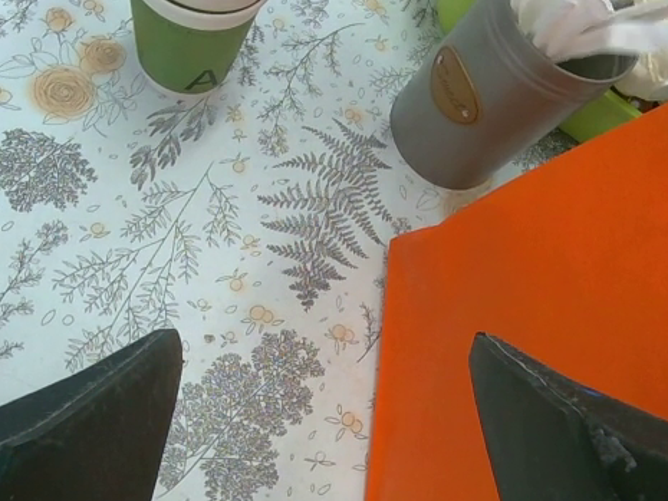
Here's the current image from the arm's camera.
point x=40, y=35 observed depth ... 39.4 centimetres.
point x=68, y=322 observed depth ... 34.3 centimetres.
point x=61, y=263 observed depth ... 35.2 centimetres.
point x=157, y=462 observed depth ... 13.0 centimetres.
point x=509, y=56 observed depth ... 34.1 centimetres.
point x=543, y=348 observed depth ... 25.3 centimetres.
